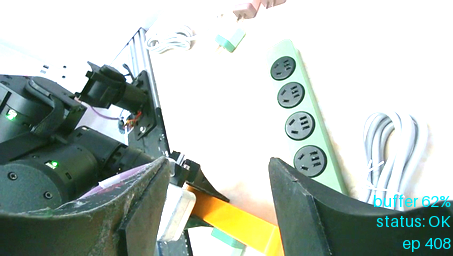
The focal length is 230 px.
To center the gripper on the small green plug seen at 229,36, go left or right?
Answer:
The answer is right.
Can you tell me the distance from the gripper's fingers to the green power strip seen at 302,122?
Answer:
158 millimeters from the fingertips.
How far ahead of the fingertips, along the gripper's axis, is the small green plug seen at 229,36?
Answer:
About 311 millimeters.
